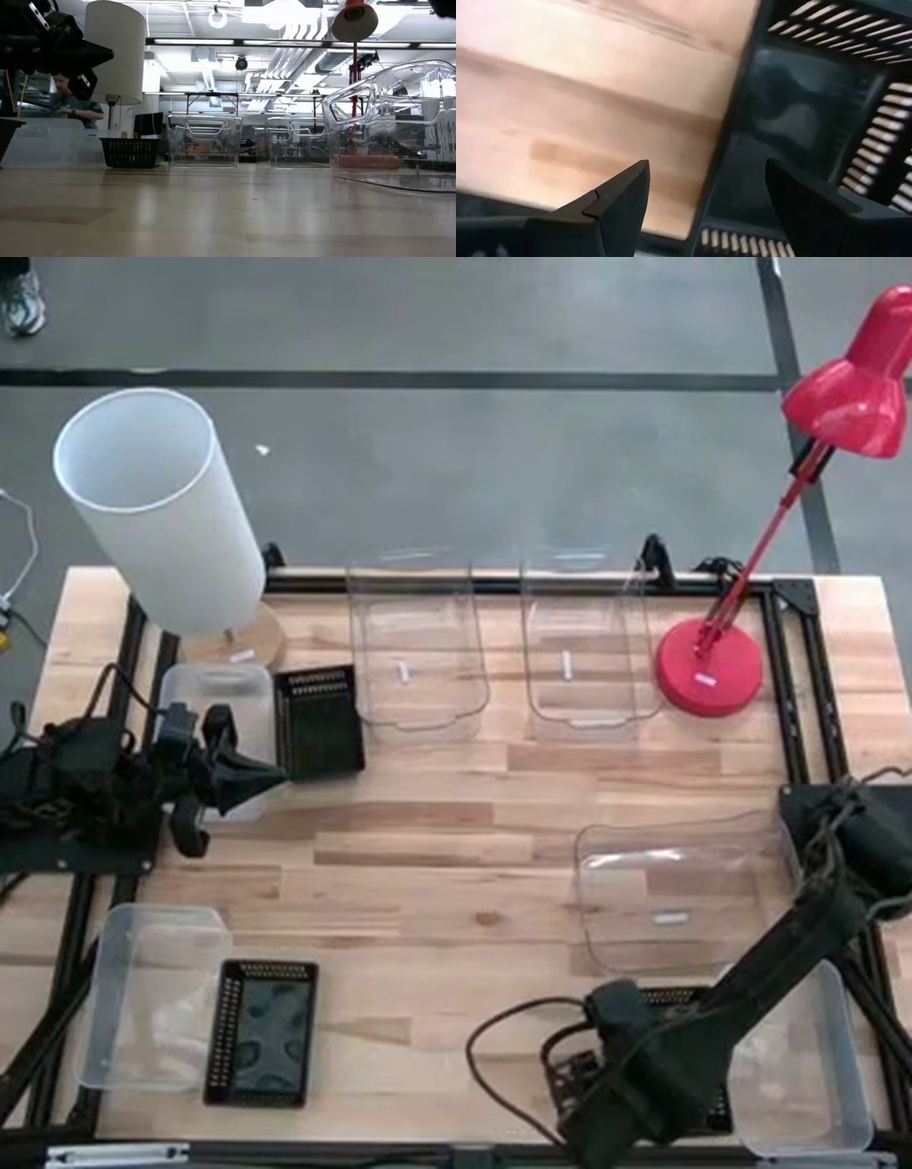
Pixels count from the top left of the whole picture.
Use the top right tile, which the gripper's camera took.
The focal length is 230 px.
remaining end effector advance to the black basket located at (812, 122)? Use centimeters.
~4.5 centimeters.
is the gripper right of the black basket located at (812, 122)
No.
